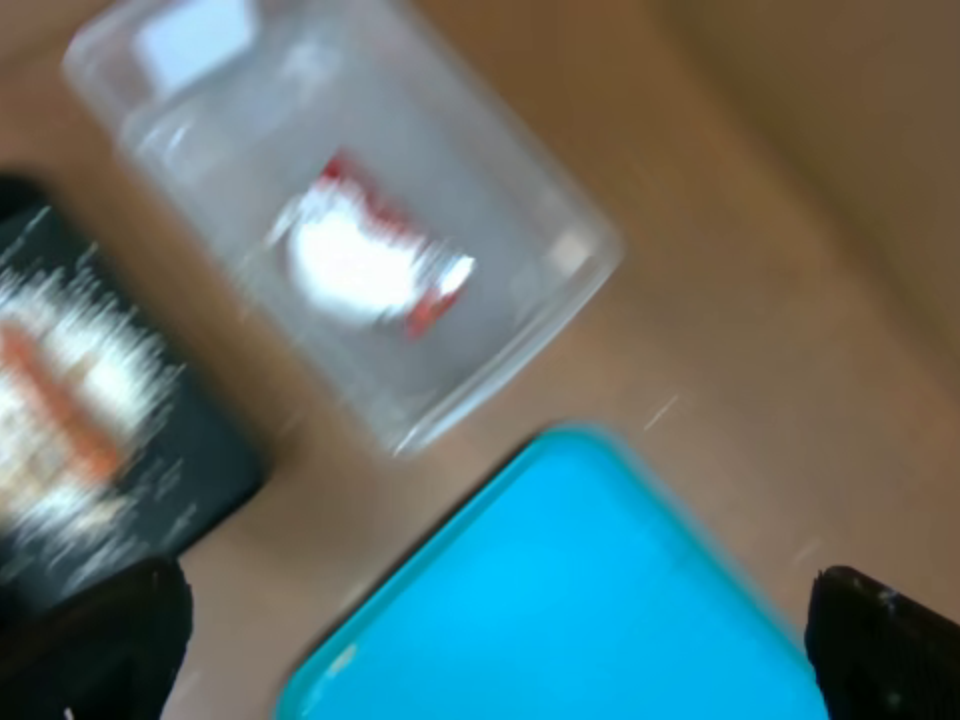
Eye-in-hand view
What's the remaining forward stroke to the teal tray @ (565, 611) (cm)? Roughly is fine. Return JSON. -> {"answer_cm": 27}
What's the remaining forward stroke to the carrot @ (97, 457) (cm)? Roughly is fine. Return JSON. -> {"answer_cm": 27}
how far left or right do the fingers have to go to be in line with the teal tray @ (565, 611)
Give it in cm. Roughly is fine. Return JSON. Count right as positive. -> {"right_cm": 5}
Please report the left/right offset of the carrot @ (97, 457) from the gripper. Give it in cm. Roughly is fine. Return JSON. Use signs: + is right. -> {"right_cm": -26}
